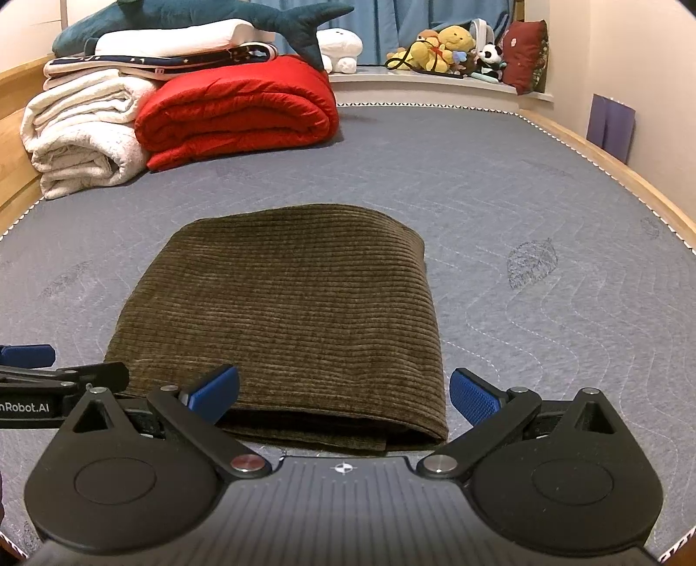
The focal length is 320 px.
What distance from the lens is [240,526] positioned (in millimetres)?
40

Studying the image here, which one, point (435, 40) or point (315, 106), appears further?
point (435, 40)

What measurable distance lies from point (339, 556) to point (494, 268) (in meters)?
0.437

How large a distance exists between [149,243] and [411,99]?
121.1cm

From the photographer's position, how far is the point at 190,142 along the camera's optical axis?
792 millimetres

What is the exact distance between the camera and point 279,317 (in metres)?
0.296

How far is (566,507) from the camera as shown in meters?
0.038

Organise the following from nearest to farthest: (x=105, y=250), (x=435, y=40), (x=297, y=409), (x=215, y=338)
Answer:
(x=297, y=409)
(x=215, y=338)
(x=105, y=250)
(x=435, y=40)

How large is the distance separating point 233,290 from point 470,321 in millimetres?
261

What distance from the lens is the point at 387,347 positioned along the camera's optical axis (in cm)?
26.8

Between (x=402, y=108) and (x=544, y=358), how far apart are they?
122.5 centimetres

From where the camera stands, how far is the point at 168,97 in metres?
0.662

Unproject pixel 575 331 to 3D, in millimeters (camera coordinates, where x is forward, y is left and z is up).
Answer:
(321, -277, -44)

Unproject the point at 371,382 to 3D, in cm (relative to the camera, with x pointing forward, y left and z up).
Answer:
(23.9, -1.9, -6.6)

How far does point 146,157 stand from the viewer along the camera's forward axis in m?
0.812

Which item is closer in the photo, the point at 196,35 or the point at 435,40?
the point at 196,35

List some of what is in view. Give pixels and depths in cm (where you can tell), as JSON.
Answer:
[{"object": "grey quilted mattress", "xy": [543, 218], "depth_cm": 51.7}, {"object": "rolled red quilt", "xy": [235, 109], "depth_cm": 71.7}, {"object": "shark plush", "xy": [218, 17]}]

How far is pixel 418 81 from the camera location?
3.795 feet
